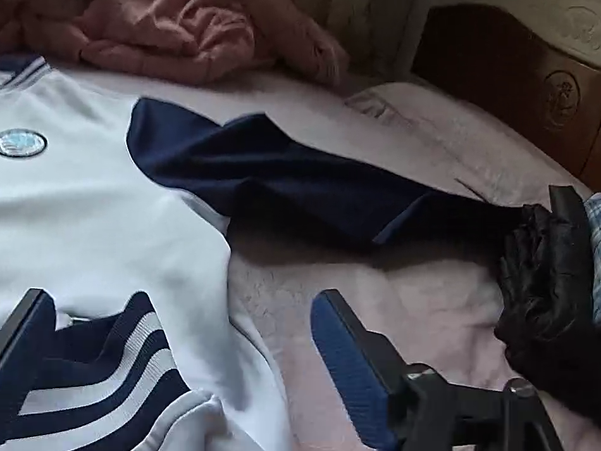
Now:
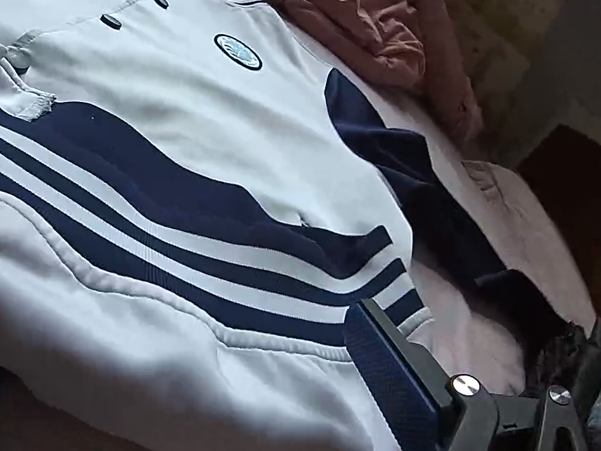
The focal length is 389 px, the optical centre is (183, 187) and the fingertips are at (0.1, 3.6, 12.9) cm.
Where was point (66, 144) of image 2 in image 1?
out of view
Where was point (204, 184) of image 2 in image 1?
out of view
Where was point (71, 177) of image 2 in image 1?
out of view
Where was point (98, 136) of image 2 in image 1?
out of view
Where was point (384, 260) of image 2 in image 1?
[139, 338]
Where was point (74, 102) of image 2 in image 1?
out of view
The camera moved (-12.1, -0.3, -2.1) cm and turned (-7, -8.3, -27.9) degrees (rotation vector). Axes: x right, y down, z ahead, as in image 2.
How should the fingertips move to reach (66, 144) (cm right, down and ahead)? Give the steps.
In image 1: out of view, so can't triangulate
Depth by eye ≈ 15.7 cm
Right of the camera ≈ -4.9 cm
Down from the camera ≈ -1.8 cm
Offset = (right, down, depth) - fingertips = (-4.9, -1.8, 15.7) - (0.1, 3.6, 12.9) = (-5.0, -5.4, 2.8) cm
Between the fingers? no
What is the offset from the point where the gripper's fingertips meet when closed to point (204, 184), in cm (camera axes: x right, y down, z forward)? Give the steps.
In image 1: out of view, so can't triangulate
Depth by eye ≈ 19.3 cm
Right of the camera = (x - centre x) × depth / focal length = (204 - 183) × 19.3 / 389 = 1.0 cm
Down from the camera = (y - centre y) × depth / focal length = (184 - 187) × 19.3 / 389 = -0.1 cm
Offset = (right, down, depth) - fingertips = (1.0, -0.1, 19.3) - (0.1, 3.6, 12.9) = (0.9, -3.7, 6.4) cm
Between the fingers? no
